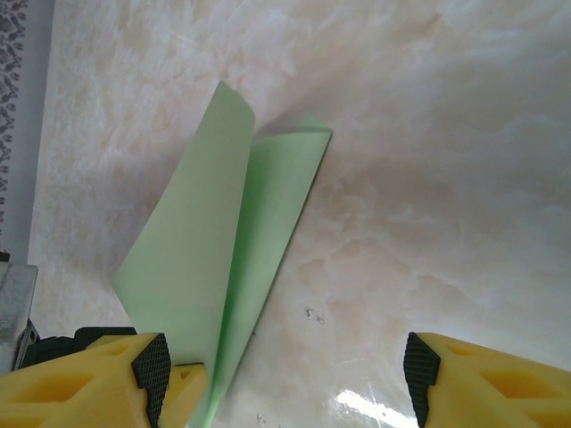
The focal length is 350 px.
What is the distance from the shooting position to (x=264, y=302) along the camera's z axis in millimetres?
217

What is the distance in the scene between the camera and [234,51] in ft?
0.853

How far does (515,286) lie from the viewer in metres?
0.129

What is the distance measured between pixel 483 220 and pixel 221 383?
0.184 metres

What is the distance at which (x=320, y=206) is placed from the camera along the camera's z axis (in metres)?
0.194

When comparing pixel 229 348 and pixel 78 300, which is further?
pixel 78 300

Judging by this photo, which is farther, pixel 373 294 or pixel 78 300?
pixel 78 300

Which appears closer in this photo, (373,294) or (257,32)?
(373,294)

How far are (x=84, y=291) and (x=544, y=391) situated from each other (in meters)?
0.474

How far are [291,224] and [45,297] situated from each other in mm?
515

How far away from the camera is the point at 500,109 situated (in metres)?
0.137

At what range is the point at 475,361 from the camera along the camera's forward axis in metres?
0.072

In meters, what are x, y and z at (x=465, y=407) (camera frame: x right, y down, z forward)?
(0.033, 0.035, 0.064)

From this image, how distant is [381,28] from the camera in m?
0.177

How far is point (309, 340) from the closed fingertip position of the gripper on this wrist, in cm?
10.4

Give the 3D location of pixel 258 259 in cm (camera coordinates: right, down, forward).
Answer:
(-1.7, 2.6, 22.3)

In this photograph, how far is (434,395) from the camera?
3.02 inches

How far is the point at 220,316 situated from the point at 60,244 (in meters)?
0.429

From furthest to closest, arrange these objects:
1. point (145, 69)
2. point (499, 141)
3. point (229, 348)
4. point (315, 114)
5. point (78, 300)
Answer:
point (78, 300)
point (145, 69)
point (229, 348)
point (315, 114)
point (499, 141)

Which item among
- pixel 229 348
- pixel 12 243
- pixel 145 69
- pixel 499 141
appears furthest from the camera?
pixel 12 243

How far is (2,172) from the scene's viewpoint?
648mm

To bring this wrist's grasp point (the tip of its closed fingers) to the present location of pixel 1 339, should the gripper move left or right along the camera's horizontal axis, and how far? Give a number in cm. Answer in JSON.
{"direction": "left", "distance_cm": 10.4}

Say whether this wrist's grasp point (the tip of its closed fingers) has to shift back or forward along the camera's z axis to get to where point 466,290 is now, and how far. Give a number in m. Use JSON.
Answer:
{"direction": "forward", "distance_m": 0.047}

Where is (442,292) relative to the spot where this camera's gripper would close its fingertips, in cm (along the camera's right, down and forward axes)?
(6.5, -0.4, 5.3)

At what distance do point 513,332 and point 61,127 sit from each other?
0.652 meters

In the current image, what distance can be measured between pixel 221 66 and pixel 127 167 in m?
0.170

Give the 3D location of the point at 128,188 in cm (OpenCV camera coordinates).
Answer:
(-16.5, -3.1, 36.6)
